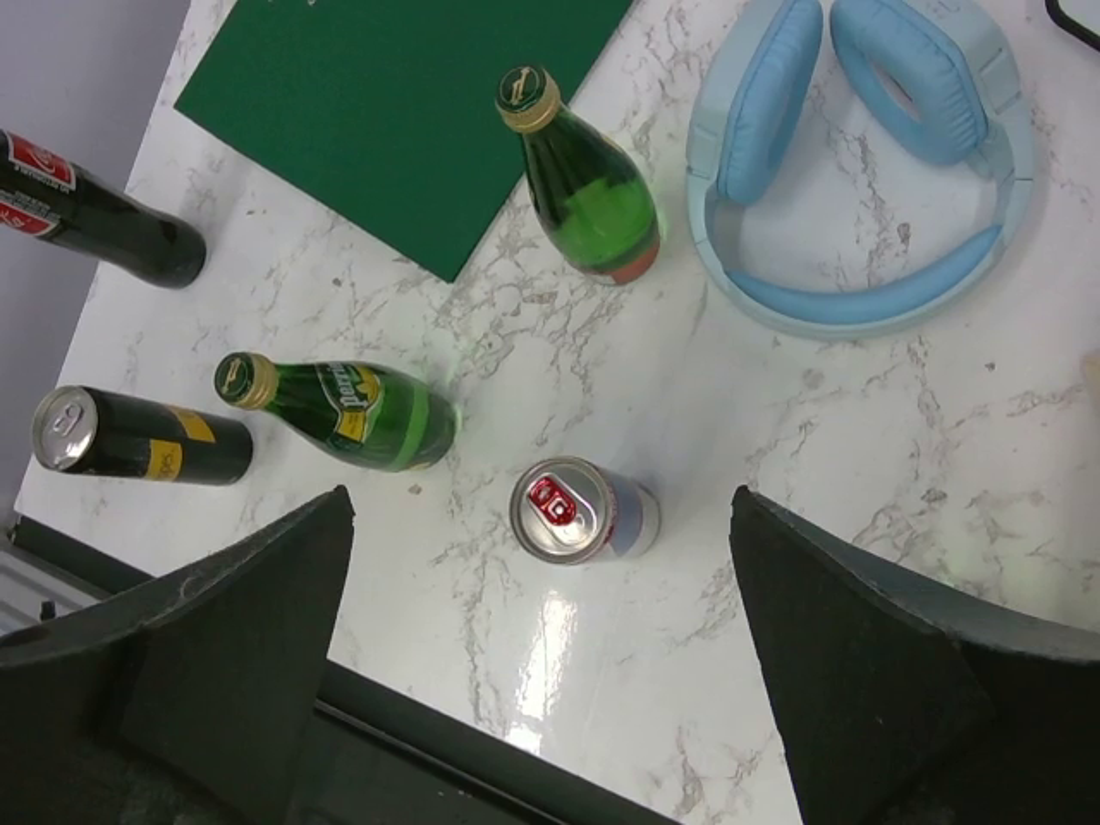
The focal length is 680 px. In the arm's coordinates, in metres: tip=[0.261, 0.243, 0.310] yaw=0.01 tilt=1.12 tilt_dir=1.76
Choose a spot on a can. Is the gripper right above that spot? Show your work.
Can: pixel (574, 511)
Going straight down, the gripper lands at: (708, 542)
Gap right in the picture ≈ -0.044 m
Gap up in the picture ≈ 0.012 m
Picture right, in the arm's axes = (cos(yaw), sin(yaw)) = (cos(0.01), sin(0.01)) = (1.000, 0.010)
Picture up, in the arm's axes = (-sin(yaw), cos(yaw)) = (-0.010, 1.000)
Move = gap right · picture right + gap up · picture up = -0.044 · (1.000, 0.010) + 0.012 · (-0.010, 1.000) = (-0.044, 0.012) m
New position = tip + move = (0.261, 0.243) + (-0.044, 0.012) = (0.217, 0.255) m
Distance to move = √((-0.044)² + 0.012²) = 0.046 m
Lined up (within 0.02 m)? 0.046 ≥ 0.02, so no
